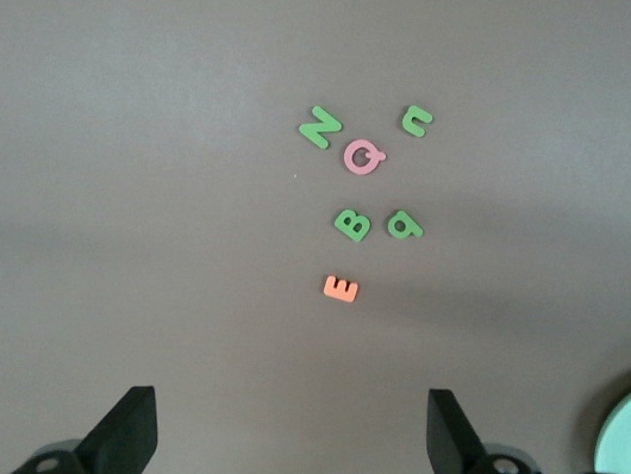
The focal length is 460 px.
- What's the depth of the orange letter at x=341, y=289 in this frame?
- 18.3 inches
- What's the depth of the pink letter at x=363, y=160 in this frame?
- 17.6 inches
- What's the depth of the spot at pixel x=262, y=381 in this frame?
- 19.6 inches
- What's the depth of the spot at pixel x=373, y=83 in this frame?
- 17.0 inches
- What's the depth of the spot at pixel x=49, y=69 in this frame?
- 17.5 inches
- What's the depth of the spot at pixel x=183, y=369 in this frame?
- 19.6 inches
